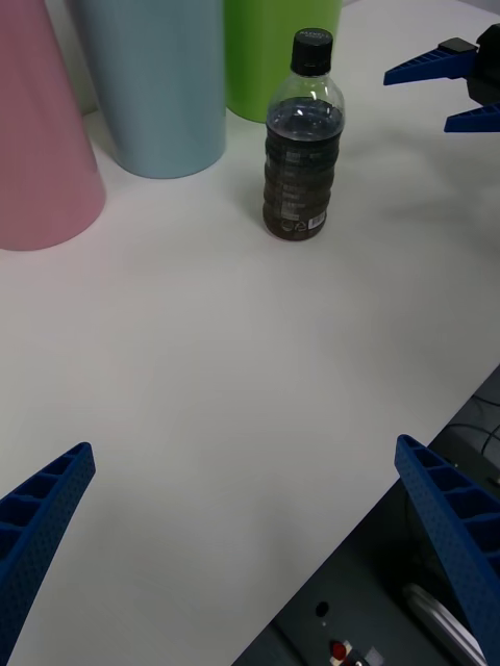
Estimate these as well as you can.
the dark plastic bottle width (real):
6.1 centimetres
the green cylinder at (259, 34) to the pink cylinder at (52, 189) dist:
30.3 centimetres
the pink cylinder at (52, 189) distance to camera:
39.2 centimetres
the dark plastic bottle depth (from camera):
33.4 centimetres
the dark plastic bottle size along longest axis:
18.1 centimetres
